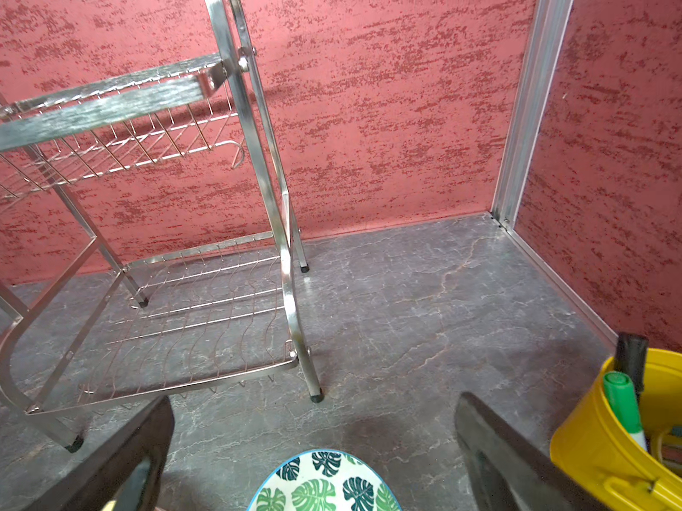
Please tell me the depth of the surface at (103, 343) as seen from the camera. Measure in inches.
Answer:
roughly 17.7 in
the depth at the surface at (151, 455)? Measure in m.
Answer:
roughly 0.078 m
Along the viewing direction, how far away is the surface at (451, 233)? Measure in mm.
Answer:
roughly 569 mm
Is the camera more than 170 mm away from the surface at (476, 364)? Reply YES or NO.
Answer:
YES
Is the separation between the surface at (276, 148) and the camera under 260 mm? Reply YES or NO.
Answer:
NO
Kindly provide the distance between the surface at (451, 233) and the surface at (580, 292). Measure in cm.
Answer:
roughly 20.4 cm
